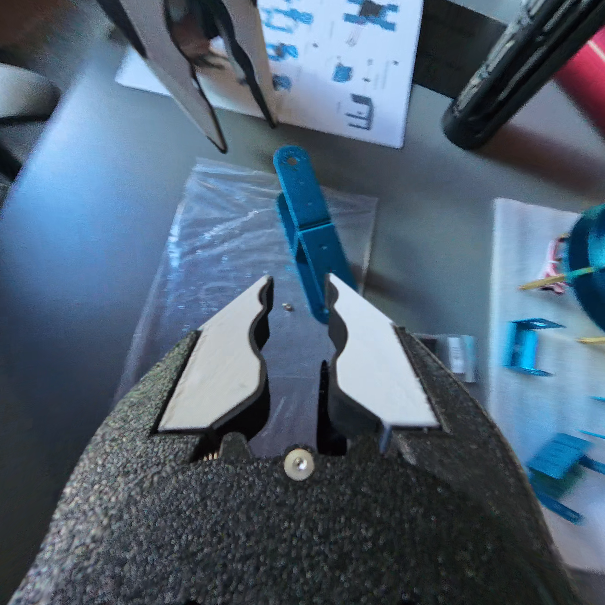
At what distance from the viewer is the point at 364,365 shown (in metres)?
0.079

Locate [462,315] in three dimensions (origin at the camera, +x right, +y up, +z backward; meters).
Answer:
(0.146, -0.012, -0.232)

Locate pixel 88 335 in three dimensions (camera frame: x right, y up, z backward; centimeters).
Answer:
(-17.1, -2.6, -20.3)

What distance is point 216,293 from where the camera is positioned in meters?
0.218

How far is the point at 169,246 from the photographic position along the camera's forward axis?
22.2 centimetres

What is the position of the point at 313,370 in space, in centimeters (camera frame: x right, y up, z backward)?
(0.9, -5.7, -21.2)

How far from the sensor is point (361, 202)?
0.245 metres

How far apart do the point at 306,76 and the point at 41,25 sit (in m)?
0.470

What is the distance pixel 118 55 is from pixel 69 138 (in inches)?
4.02

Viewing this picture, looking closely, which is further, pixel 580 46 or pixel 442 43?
pixel 442 43

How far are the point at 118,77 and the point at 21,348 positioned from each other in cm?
26.3

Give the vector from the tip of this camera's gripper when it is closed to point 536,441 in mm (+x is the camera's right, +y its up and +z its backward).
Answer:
(198, -132, -62)

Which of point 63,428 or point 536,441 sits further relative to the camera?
point 536,441

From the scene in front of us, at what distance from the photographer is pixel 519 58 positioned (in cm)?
19.4

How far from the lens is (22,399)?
0.625ft

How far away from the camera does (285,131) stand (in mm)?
253

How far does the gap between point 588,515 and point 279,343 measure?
0.285 metres

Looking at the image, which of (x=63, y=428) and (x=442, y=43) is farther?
(x=442, y=43)

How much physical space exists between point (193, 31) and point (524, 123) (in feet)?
1.114

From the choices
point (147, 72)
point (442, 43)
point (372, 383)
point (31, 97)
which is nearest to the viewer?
point (372, 383)

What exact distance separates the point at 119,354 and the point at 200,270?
3.58 inches

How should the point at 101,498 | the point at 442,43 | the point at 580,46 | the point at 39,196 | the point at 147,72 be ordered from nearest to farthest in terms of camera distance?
1. the point at 101,498
2. the point at 580,46
3. the point at 39,196
4. the point at 147,72
5. the point at 442,43

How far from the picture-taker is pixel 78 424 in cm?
19.0

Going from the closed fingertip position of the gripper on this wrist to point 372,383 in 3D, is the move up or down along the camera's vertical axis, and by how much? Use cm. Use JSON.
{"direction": "down", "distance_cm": 3.8}

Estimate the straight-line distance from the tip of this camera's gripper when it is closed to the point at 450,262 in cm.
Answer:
16.9

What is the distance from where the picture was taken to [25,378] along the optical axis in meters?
0.193

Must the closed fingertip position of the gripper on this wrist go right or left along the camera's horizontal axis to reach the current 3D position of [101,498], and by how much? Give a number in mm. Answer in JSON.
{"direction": "left", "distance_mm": 39}
